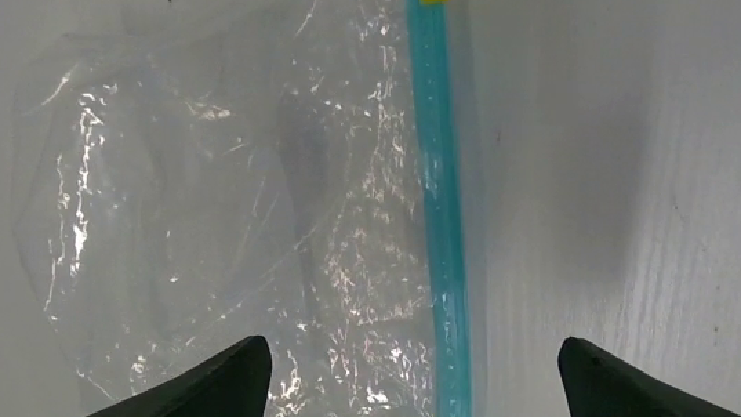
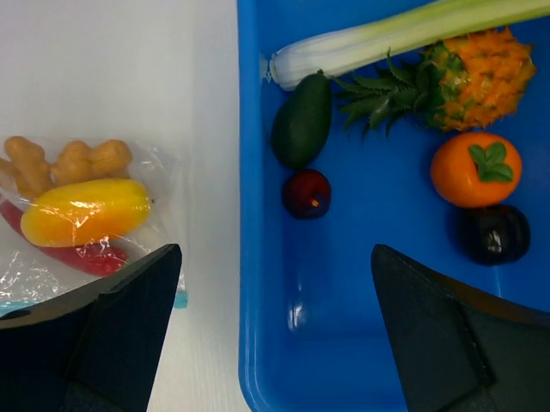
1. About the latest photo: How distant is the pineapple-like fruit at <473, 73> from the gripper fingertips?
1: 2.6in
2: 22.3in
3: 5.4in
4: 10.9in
4
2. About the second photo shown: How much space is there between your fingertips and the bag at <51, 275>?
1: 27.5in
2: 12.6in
2
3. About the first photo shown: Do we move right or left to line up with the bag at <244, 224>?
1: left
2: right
1
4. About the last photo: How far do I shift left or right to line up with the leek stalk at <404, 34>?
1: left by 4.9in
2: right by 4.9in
2
